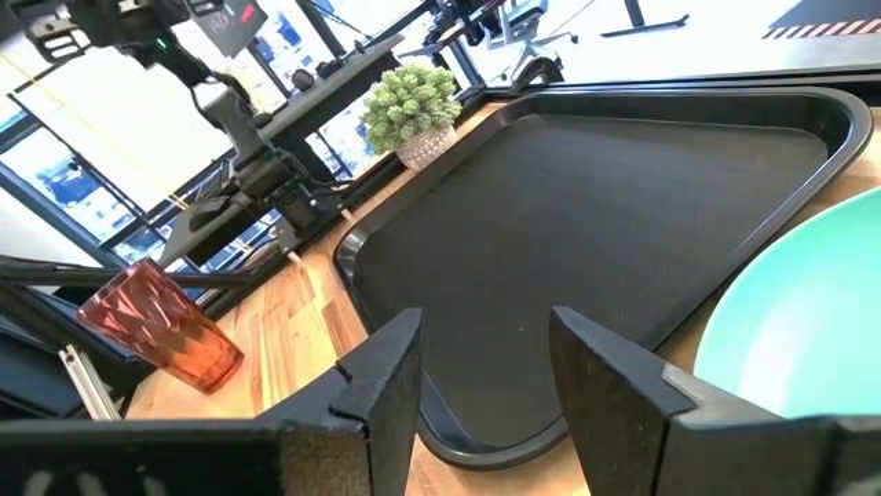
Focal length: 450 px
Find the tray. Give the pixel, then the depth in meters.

(x=592, y=236), 0.357 m

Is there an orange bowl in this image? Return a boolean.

false

